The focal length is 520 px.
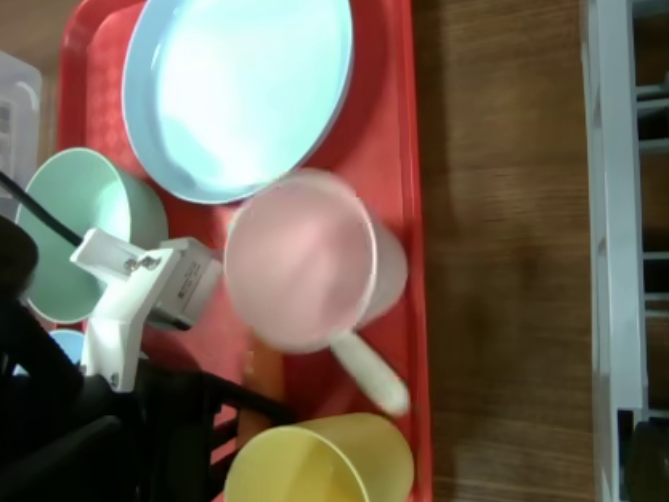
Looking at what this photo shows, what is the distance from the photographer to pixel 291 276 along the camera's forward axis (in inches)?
9.89

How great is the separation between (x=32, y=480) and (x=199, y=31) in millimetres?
369

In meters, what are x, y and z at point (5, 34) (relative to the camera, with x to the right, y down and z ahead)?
(-0.302, -0.200, 0.503)

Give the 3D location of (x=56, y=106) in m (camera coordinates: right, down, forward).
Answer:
(-0.233, -0.122, 0.457)

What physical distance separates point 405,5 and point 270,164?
128 millimetres

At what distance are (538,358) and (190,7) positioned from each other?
33.6cm

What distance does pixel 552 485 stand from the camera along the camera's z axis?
25.3 centimetres

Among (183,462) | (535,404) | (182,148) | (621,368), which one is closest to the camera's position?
(621,368)

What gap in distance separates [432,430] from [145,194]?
0.247 metres

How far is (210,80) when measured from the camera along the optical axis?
1.233 feet

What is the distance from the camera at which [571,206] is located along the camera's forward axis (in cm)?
25.9

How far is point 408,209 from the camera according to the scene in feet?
0.965

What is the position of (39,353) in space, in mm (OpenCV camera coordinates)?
(-111, 39, 205)

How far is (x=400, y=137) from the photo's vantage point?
30.5 centimetres

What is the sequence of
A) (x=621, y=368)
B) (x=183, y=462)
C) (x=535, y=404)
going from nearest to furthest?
1. (x=621, y=368)
2. (x=183, y=462)
3. (x=535, y=404)

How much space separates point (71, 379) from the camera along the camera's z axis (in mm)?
226

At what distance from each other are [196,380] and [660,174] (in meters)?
0.241

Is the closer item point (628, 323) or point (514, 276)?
point (628, 323)

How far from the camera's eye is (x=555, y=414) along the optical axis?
25.4cm

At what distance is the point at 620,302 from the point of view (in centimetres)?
15.8

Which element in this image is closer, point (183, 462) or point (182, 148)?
point (183, 462)

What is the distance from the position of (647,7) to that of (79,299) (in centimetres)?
40.5

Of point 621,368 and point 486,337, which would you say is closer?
point 621,368
